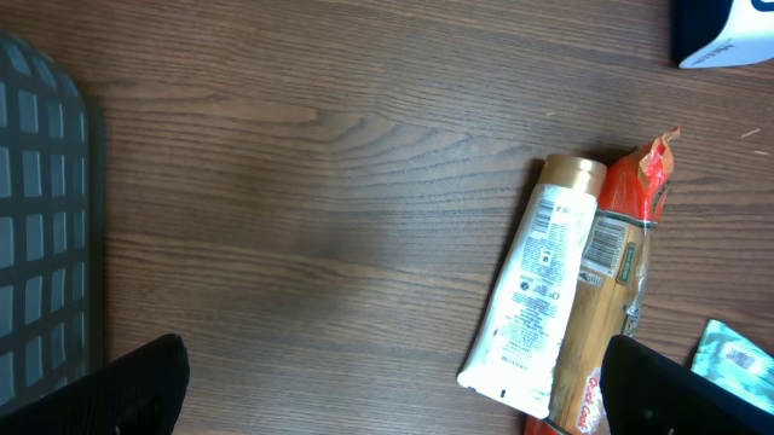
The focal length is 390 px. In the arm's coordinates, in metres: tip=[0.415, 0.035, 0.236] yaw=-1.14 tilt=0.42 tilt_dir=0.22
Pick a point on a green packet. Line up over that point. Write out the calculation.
Green packet: at (732, 363)
Going straight down, the gripper lands at: (360, 245)
Gap right in the image ≈ 0.344 m
Gap up in the image ≈ -0.107 m
Image right, in the arm's axes = (cos(yaw), sin(yaw)) = (cos(-1.14), sin(-1.14)) = (0.418, -0.909)
Image up, in the arm's axes = (-sin(yaw), cos(yaw)) = (0.909, 0.418)
Move = gap right × image right + gap up × image up = 0.344 × (0.418, -0.909) + (-0.107) × (0.909, 0.418) = (0.047, -0.357) m
New position = tip + move = (0.415, 0.035) + (0.047, -0.357) = (0.462, -0.322) m
Distance to move = √(0.047² + (-0.357)²) = 0.360 m
Lined up to begin with (within 0.02 m)? 0.360 ≥ 0.02, so no
